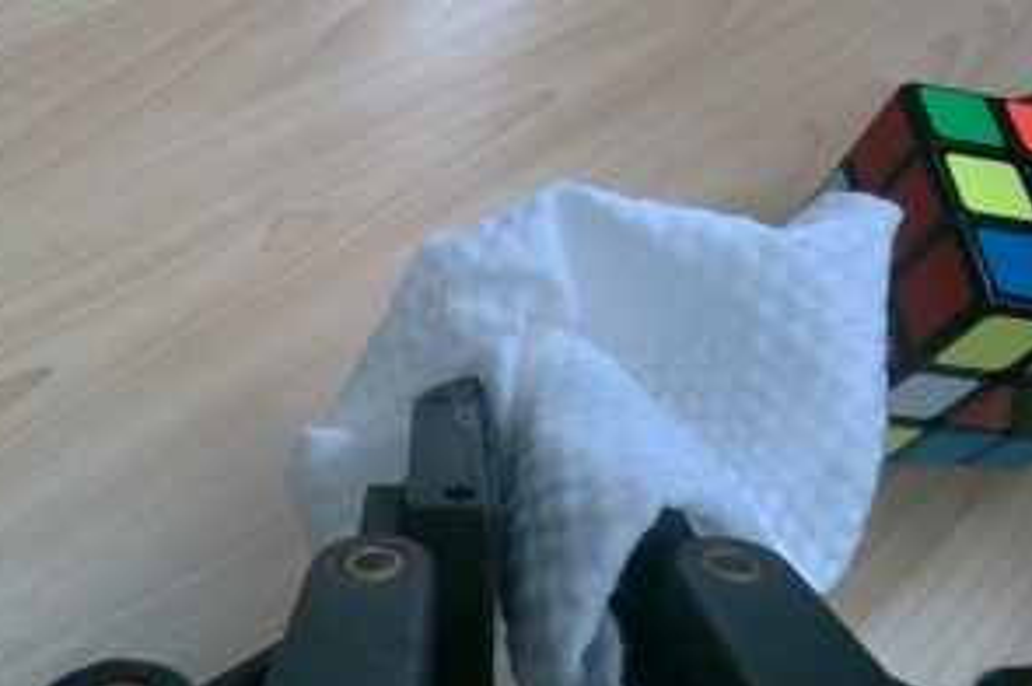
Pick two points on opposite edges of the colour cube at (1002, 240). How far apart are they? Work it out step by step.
Actual size ≈ 7.8 cm
Edges: (1002, 99), (1002, 467)
Size in pixels = 467 - 99 = 368 px
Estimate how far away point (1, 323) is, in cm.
18.8
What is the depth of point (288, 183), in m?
0.22
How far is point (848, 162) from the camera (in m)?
0.16
